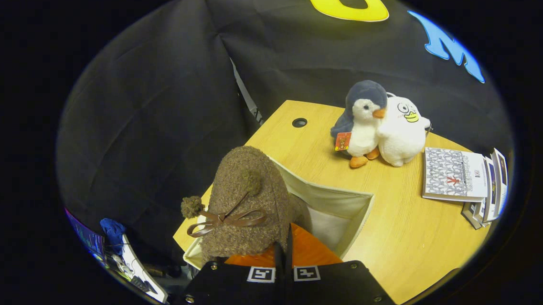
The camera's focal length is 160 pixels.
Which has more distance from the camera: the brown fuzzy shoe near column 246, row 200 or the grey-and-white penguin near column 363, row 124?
My answer is the grey-and-white penguin.
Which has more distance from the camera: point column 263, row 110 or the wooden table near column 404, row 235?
My answer is point column 263, row 110.
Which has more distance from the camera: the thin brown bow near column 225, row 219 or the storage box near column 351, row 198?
My answer is the storage box.
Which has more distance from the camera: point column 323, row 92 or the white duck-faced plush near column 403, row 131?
My answer is point column 323, row 92.
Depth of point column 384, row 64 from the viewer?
Approximately 36.5 centimeters.
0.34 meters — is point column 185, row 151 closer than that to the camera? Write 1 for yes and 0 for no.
0
